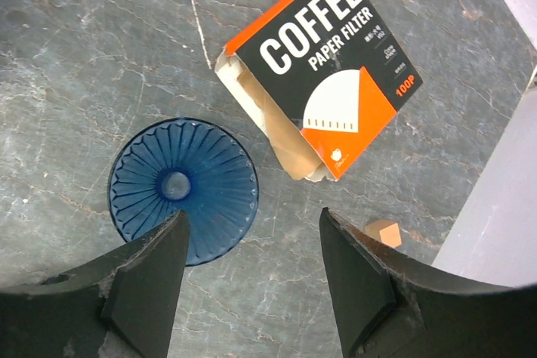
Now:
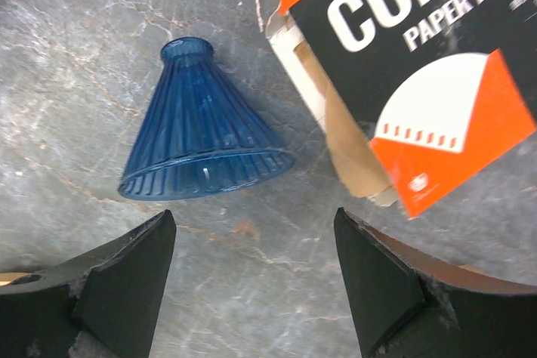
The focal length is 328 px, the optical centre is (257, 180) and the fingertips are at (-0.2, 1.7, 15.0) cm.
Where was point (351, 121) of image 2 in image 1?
[286, 120]
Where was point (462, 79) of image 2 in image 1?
[348, 85]
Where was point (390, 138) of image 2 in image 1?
[313, 127]
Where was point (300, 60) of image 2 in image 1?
[242, 86]
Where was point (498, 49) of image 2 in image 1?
[364, 66]
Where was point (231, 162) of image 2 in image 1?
[205, 163]
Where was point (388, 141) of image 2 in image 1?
[312, 130]
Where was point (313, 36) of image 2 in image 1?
[254, 67]
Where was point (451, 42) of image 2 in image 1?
[336, 64]
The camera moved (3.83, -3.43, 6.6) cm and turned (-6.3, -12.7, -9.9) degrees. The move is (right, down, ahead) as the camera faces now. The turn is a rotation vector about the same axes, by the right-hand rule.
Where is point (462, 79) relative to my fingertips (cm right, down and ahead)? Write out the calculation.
Same point in image 1: (348, 85)
Lens distortion: small
Corrected for the turn = (348, 85) rotated by (6.3, 12.7, 9.9) degrees = (460, 59)
Shift in y = 59 - 79 = -20 px
Pixels from centre = 59 - 180 = -121 px
Depth = (focal length × move down - pixels from centre × move ahead) / shift = (328 × (-3.43) - (-121) × 6.6) / (-20) = (-1125.04 - (-798.6)) / (-20) = -326.44 / (-20) = 16.3 cm
Right of the camera ≈ 10.3 cm
Down from the camera ≈ -5.1 cm
From the fingertips = (right, down, depth) - fingertips = (10.3, -5.1, 16.3) - (-0.2, 1.7, 15.0) = (10.5, -6.8, 1.3) cm
Between the fingers? no
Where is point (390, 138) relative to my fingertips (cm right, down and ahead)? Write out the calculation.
Same point in image 1: (313, 127)
Lens distortion: small
Corrected for the turn = (313, 127) rotated by (6.3, 12.7, 9.9) degrees = (407, 102)
Shift in y = 102 - 138 = -36 px
Pixels from centre = 102 - 180 = -78 px
Depth = (focal length × move down - pixels from centre × move ahead) / shift = (328 × (-3.43) - (-78) × 6.6) / (-36) = (-1125.04 - (-514.8)) / (-36) = -610.24 / (-36) = 17.0 cm
Right of the camera = (x - centre x) × depth / focal length = (390 - 257) × 17.0 / 328 = 6.9 cm
Down from the camera = (y - centre y) × depth / focal length = (138 - 180) × 17.0 / 328 = -2.2 cm
From the fingertips = (right, down, depth) - fingertips = (6.9, -2.2, 17.0) - (-0.2, 1.7, 15.0) = (7.1, -3.9, 2.0) cm
Between the fingers? no
